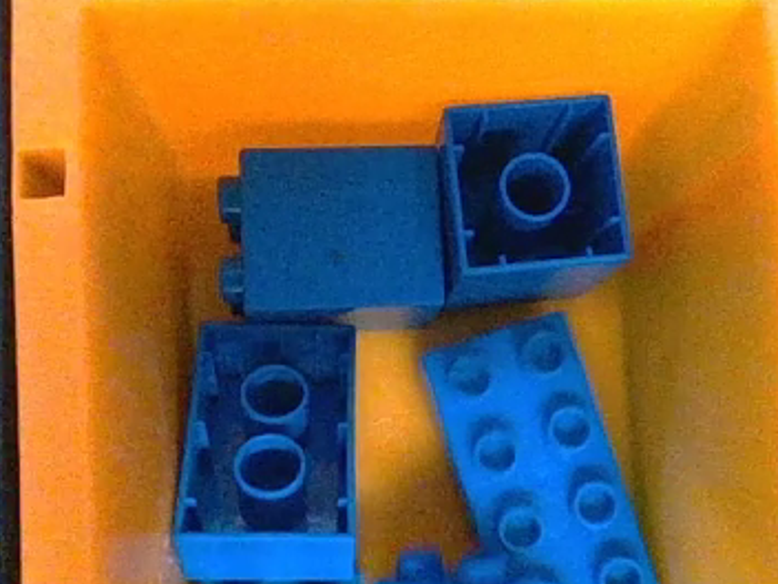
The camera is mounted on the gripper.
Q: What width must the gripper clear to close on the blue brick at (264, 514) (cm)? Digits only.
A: 3.1
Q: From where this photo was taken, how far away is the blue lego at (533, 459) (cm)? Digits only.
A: 17.8
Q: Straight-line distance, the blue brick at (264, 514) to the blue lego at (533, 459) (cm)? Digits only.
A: 5.6
